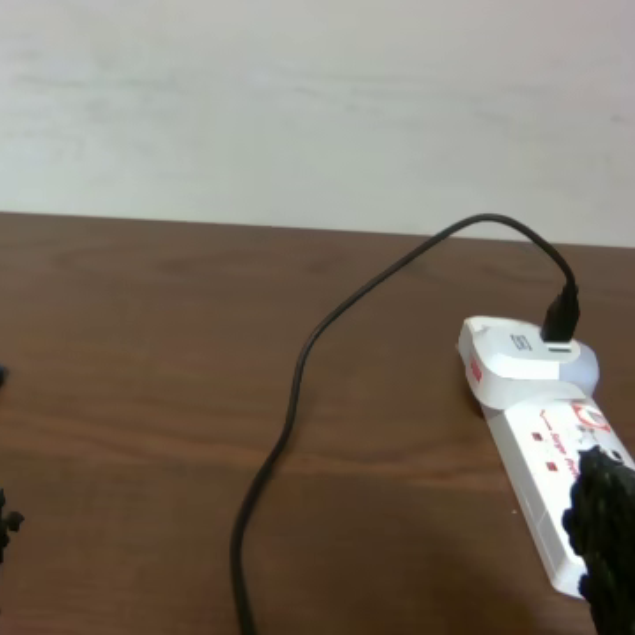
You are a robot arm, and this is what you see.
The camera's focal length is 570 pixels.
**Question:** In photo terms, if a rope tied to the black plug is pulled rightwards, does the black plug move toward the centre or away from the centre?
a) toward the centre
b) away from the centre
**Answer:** b

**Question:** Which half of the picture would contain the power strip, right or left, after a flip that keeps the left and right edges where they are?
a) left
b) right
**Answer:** b

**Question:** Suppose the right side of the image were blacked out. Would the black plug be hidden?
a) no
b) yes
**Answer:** b

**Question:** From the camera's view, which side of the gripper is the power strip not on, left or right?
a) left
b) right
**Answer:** a

